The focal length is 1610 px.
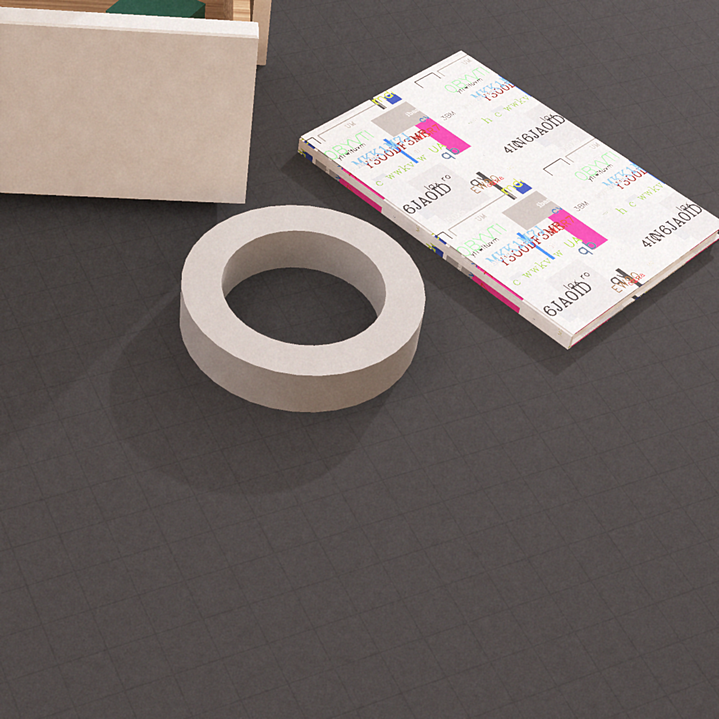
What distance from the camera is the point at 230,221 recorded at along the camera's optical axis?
766 mm

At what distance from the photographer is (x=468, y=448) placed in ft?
2.35

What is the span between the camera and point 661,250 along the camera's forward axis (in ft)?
2.65

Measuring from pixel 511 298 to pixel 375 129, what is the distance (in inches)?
5.25

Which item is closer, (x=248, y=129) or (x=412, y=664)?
(x=412, y=664)

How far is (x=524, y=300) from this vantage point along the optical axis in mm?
774

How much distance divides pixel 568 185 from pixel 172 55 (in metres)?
0.23

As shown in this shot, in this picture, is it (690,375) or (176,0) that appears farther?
(176,0)

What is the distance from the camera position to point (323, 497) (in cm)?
68.7

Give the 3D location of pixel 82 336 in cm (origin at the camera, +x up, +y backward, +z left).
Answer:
(1.1, -73.6, 12.7)

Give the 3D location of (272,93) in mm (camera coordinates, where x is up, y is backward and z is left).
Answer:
(144, -877, 47)

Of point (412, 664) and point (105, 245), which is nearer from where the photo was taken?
point (412, 664)

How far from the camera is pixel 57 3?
2.922 ft

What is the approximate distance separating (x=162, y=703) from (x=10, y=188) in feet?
0.94

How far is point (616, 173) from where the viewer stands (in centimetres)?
84.8

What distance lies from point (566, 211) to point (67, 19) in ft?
0.88

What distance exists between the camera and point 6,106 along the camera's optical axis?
0.74 meters
